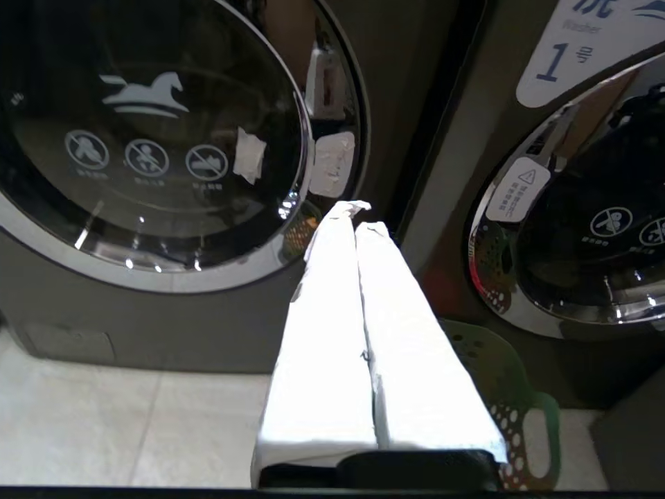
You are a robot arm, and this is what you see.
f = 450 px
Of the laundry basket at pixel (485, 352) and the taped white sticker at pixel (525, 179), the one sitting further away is the laundry basket.
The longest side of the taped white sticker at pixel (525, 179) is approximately 0.09 m.
